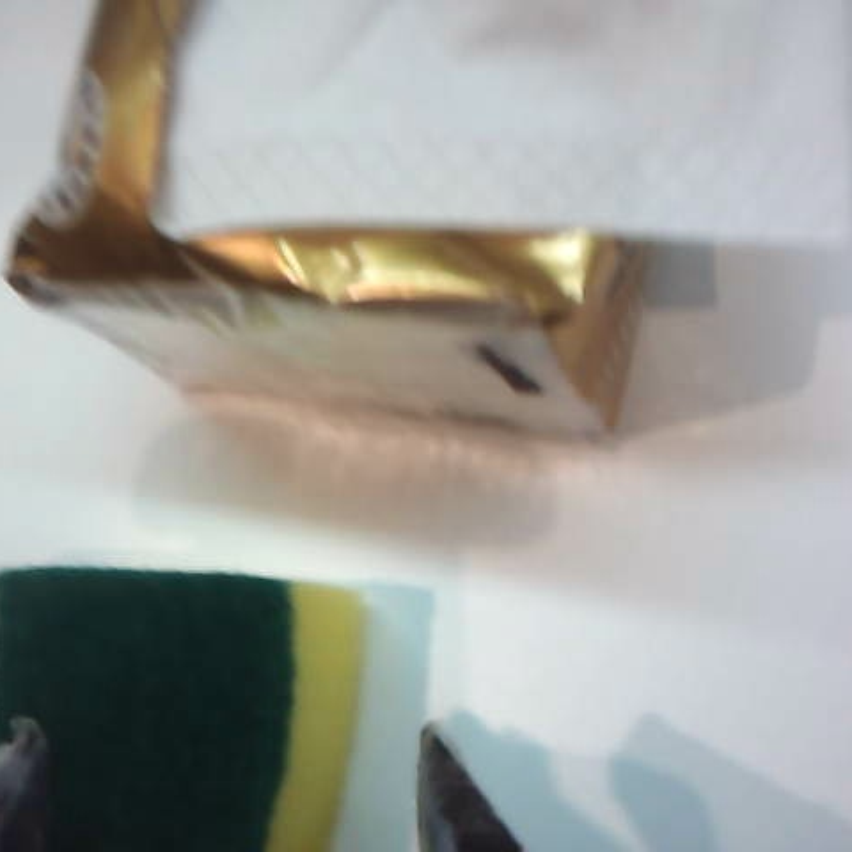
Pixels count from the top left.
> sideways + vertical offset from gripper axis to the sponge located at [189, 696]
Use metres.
0.013 m to the left, then 0.030 m down
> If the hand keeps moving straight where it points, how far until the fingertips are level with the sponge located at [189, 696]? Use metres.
0.031 m
